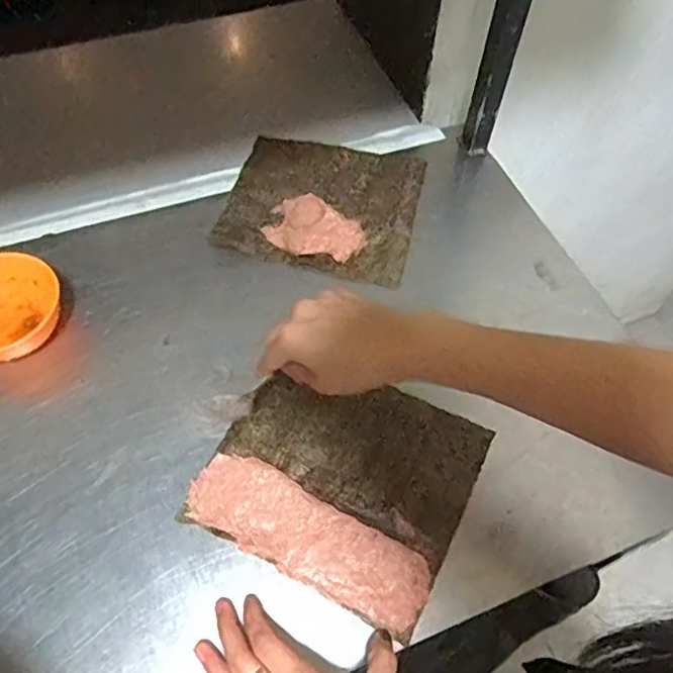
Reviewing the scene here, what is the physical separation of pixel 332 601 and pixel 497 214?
0.426 metres

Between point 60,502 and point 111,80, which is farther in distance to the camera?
point 111,80

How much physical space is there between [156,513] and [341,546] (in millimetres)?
148

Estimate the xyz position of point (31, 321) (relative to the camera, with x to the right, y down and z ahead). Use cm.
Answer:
(-27.6, -1.3, 55.0)

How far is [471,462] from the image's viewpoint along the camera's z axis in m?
0.509

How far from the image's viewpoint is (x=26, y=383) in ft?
1.728

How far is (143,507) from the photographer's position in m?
0.479

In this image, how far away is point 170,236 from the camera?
63.1cm

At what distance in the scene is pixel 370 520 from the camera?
0.476 meters

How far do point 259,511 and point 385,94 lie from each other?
1.696ft

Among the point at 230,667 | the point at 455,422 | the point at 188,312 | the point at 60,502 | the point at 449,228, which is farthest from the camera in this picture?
the point at 449,228

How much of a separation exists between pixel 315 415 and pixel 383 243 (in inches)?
8.26

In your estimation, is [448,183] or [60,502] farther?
[448,183]

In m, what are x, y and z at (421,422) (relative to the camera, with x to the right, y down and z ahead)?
(0.074, 0.075, 0.525)

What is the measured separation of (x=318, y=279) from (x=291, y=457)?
0.631 ft

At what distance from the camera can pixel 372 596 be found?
438 millimetres

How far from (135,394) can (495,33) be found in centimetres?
49.9

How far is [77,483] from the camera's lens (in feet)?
1.591

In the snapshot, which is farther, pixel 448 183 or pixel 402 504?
pixel 448 183

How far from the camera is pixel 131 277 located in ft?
1.971

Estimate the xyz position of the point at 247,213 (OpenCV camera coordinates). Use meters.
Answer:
(-0.096, -0.132, 0.653)

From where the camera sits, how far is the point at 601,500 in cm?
60.3

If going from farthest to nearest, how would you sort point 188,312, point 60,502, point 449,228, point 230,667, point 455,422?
point 449,228
point 188,312
point 455,422
point 60,502
point 230,667
